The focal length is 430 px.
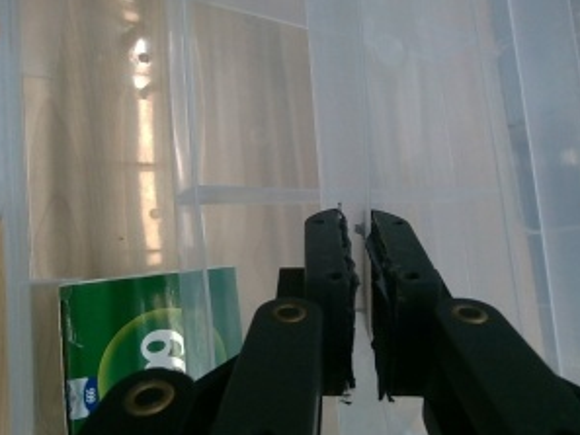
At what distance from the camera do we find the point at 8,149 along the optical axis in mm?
152

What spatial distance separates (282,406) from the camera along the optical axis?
0.052 m

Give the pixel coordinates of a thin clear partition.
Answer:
(346, 102)

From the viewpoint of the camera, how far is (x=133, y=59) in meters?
0.283

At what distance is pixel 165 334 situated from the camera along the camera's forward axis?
0.175 meters

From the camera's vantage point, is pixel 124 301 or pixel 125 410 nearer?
pixel 125 410

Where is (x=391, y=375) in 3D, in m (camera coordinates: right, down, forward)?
(0.019, 0.030, 0.079)

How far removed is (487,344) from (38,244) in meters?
0.243

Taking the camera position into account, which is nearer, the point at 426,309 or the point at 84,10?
the point at 426,309

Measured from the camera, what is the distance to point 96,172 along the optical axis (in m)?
0.260

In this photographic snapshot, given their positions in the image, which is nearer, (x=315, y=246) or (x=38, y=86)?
(x=315, y=246)

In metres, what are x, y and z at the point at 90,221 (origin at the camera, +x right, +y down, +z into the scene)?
(-0.115, 0.002, 0.254)

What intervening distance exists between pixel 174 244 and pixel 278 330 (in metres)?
0.219

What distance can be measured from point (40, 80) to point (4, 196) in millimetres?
134

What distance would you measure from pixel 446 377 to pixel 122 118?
259mm

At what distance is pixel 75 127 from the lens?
0.258 meters

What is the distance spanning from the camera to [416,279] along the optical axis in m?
0.076

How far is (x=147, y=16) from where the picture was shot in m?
0.293
